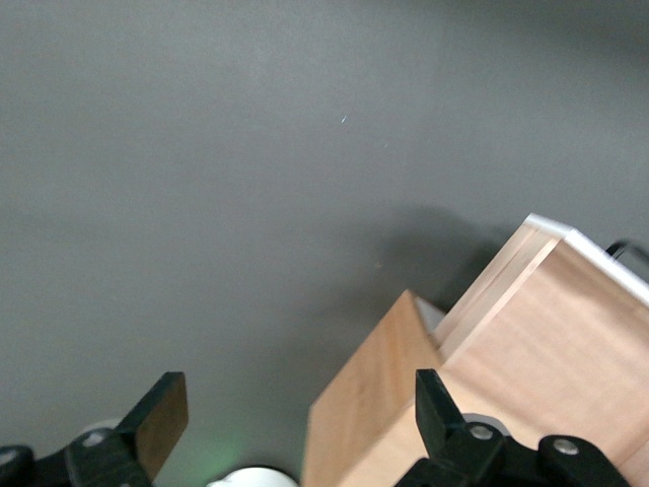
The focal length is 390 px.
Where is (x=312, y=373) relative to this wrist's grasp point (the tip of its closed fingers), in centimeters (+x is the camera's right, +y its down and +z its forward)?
(-1.3, 14.0, 46.6)

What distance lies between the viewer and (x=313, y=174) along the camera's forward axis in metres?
0.531

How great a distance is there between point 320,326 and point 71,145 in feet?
1.425

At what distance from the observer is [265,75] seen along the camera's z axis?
49.6 cm

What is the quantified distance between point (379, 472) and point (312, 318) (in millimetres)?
241

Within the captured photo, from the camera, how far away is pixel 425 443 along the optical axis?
5.45 inches

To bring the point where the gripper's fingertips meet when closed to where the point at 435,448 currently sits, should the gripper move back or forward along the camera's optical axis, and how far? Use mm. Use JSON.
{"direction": "back", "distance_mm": 42}

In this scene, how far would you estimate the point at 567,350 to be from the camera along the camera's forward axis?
0.453m

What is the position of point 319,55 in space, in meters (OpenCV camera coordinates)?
(-0.010, -0.239, 0.486)

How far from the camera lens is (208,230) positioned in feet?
1.848

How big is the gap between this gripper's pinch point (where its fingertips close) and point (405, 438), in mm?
282

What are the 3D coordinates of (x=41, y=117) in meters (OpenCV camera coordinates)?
(-0.386, -0.176, 0.524)

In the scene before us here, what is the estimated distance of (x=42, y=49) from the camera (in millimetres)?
498

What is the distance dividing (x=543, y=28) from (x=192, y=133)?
0.456 meters

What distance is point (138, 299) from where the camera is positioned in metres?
0.604

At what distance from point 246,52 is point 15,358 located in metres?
0.619

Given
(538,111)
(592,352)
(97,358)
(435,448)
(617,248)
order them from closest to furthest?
1. (435,448)
2. (617,248)
3. (592,352)
4. (538,111)
5. (97,358)

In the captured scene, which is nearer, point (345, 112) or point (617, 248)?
point (617, 248)

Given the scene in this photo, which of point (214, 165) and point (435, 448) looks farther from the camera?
point (214, 165)

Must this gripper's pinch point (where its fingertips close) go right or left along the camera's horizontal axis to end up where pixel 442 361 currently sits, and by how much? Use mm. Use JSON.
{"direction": "right", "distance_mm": 131}

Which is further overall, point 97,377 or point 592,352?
point 97,377

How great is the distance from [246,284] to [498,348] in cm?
35.1

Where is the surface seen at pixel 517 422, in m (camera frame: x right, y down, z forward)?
(0.189, 0.174, 0.388)

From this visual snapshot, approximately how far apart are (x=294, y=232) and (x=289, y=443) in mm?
380

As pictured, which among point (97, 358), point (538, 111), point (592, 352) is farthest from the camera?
point (97, 358)

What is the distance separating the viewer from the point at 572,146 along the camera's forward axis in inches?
19.91

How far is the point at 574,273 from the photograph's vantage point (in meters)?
0.416
